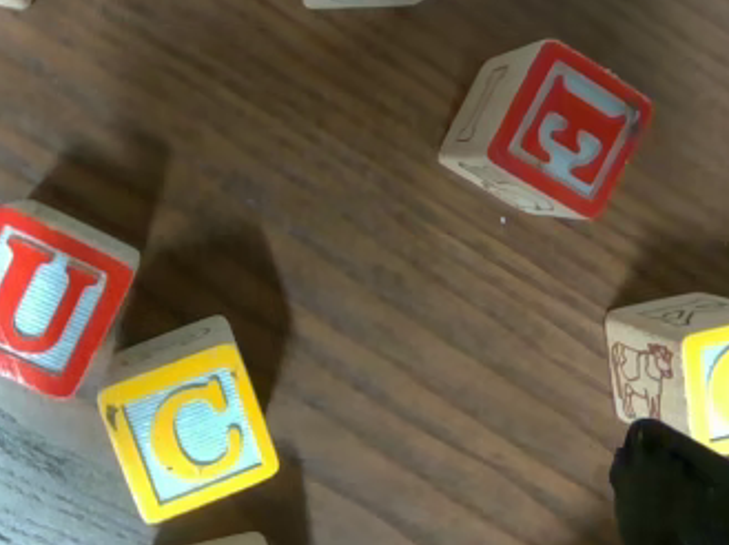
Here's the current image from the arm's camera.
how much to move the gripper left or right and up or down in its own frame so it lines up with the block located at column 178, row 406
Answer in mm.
It's 19 mm left and 27 mm down.
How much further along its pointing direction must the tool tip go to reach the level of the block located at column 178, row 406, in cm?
Still 4.1 cm.
